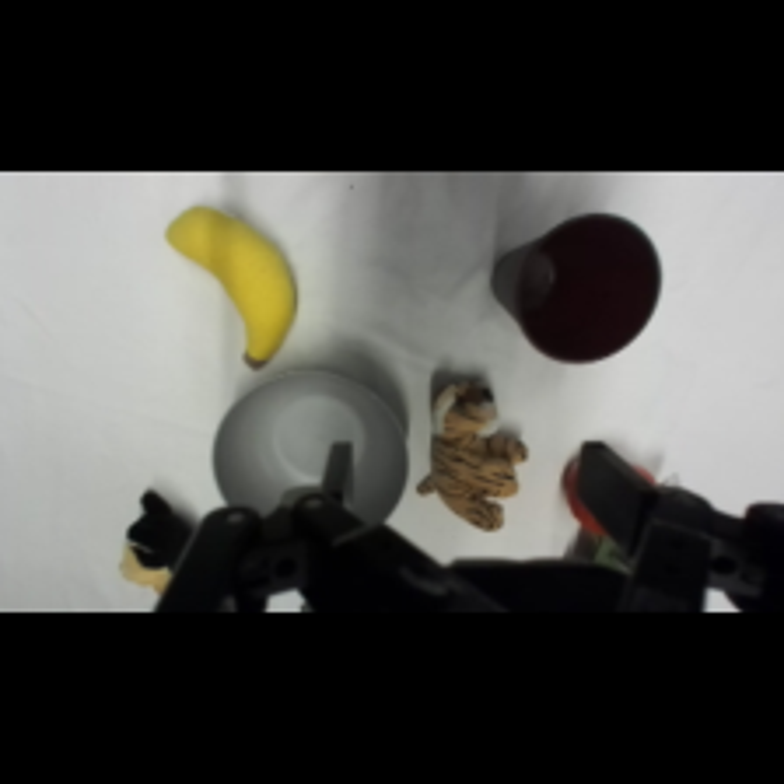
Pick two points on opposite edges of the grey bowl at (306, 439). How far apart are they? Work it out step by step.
True span ≈ 16.9 cm
Opposite edges: (219, 435), (404, 448)
Span in pixels = √((404 − 219)² + (448 − 435)²) = 185 px
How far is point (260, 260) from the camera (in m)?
0.351
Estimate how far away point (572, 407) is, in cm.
43.6
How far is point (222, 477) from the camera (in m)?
0.387
